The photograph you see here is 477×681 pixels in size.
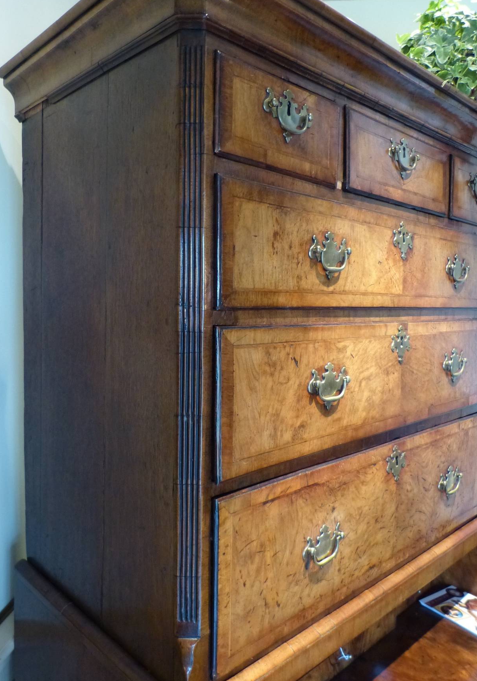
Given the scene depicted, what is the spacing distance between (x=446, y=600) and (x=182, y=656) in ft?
3.31

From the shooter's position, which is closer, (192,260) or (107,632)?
(192,260)

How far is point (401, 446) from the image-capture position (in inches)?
40.6

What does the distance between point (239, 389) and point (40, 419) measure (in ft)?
1.50

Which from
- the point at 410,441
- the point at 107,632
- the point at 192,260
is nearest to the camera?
the point at 192,260

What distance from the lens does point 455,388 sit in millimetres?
1197

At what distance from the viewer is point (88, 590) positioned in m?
0.86

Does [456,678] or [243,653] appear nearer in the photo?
[243,653]

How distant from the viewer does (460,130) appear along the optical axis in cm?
114

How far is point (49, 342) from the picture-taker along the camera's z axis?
3.09 ft

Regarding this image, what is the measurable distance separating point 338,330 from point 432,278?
1.15ft

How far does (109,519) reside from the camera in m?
0.80

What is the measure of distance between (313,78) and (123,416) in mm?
571

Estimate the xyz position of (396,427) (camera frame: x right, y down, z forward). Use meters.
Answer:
(0.30, 0.16, 1.02)

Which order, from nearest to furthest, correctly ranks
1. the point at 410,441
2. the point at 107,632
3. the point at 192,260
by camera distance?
the point at 192,260 < the point at 107,632 < the point at 410,441

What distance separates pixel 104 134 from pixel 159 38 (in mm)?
166

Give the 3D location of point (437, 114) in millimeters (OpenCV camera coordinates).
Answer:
(391, -444, 1056)

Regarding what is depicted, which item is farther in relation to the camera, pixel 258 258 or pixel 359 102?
pixel 359 102

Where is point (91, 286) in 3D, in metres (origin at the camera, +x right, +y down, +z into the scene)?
(-0.23, -0.08, 0.83)

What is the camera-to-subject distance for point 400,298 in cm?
101

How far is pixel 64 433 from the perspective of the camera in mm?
908

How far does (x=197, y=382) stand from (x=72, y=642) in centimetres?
52

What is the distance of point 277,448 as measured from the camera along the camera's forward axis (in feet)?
2.54
